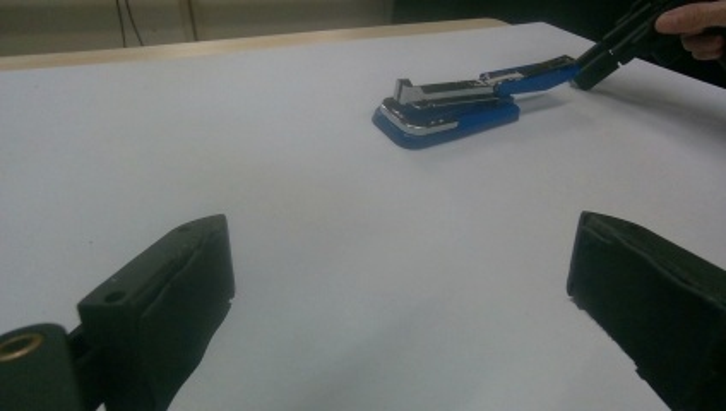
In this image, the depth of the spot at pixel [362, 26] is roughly 1.725 m.
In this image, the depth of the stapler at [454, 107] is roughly 0.301 m.
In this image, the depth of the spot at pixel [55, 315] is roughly 0.156 m.
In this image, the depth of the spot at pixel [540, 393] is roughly 0.156 m.
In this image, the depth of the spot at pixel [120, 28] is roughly 1.187 m.
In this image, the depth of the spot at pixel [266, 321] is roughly 0.166 m.
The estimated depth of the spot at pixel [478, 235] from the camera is 0.221 m.
